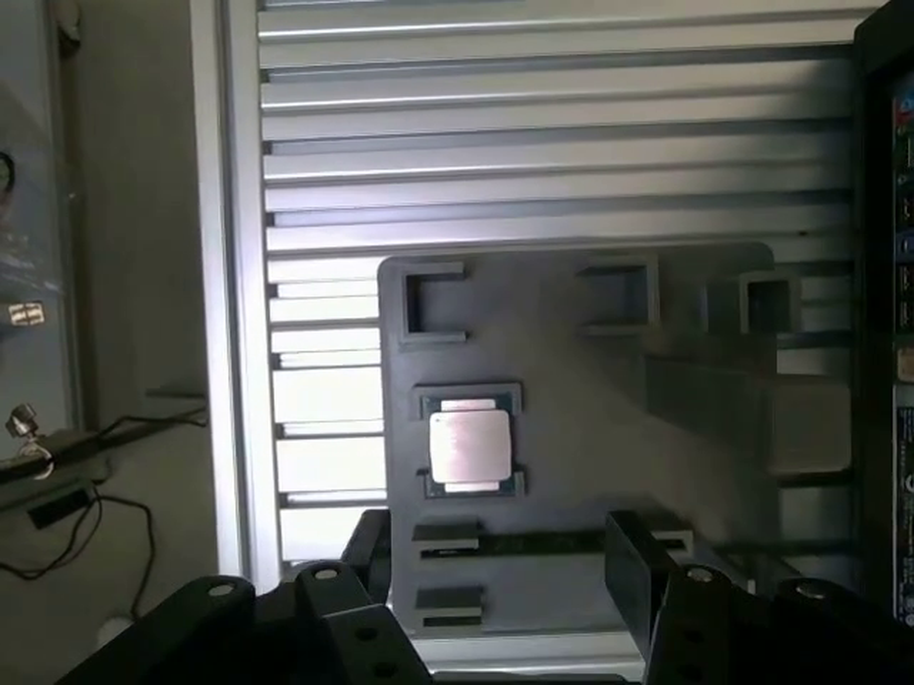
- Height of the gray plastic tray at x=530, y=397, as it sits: 141 mm.
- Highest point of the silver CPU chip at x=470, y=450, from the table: 22 mm.
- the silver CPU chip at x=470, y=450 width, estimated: 40 mm.
